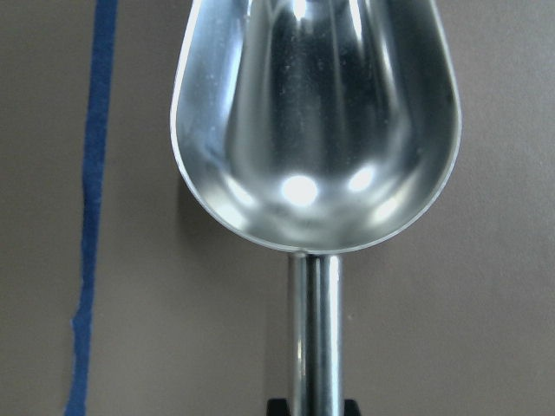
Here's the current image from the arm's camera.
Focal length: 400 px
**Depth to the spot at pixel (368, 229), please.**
5.4 in.

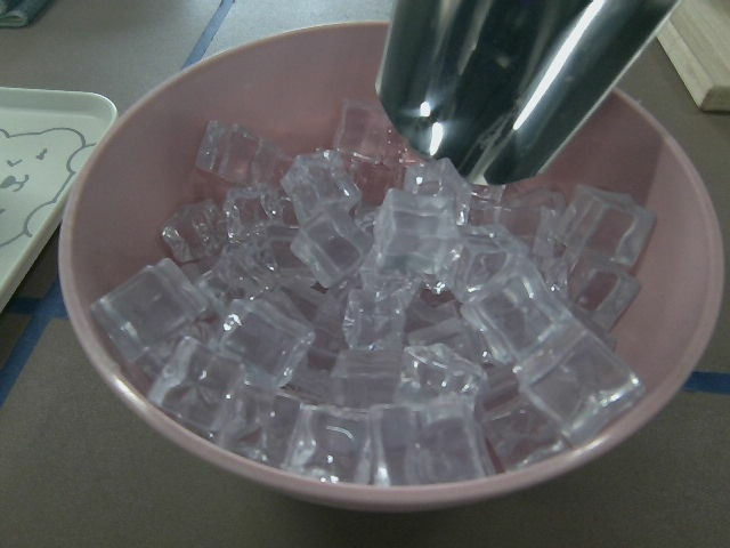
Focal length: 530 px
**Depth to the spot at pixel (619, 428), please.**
4.6 in.

